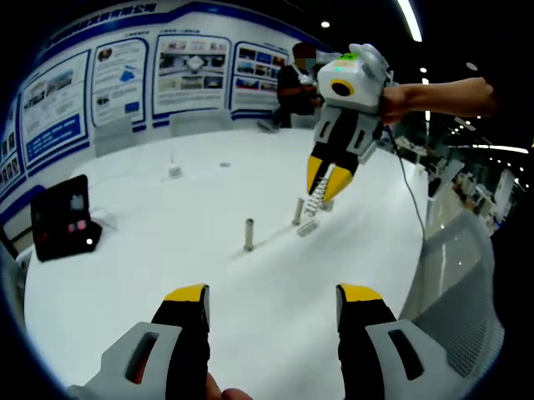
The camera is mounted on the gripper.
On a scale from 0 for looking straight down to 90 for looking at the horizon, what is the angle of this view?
58 deg
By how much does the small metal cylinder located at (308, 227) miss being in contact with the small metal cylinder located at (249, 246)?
3.8 inches
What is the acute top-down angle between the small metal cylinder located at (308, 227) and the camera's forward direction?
45 deg
